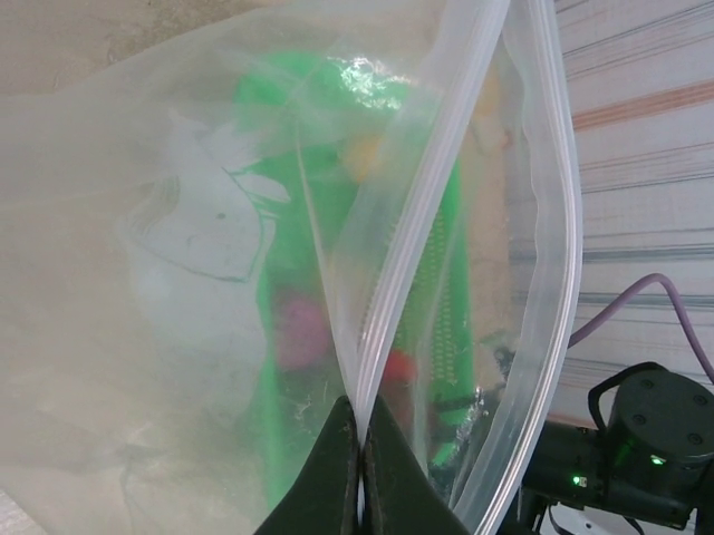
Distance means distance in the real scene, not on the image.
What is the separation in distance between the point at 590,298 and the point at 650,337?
103mm

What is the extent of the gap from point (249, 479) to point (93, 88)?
315 millimetres

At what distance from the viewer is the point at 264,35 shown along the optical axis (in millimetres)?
392

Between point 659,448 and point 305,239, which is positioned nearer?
point 659,448

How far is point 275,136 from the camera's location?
1.217 ft

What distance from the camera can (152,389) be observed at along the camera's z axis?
31.9 cm

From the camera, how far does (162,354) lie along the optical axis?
323 millimetres

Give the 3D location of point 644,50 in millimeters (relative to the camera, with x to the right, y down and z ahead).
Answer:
(440, -323, 649)

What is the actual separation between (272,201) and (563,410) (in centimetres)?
67.7

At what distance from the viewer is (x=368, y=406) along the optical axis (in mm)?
87

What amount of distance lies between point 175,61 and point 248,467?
1.083 ft

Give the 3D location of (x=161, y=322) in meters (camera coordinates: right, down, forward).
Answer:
(-0.143, 0.043, 0.324)

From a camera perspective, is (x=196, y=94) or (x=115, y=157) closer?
(x=115, y=157)

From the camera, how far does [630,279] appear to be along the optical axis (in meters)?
0.68

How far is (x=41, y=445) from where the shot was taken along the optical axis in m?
0.29

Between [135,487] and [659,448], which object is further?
[135,487]

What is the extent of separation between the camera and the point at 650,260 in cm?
66.2

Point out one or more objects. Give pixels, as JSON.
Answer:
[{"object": "zipper", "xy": [418, 212]}]
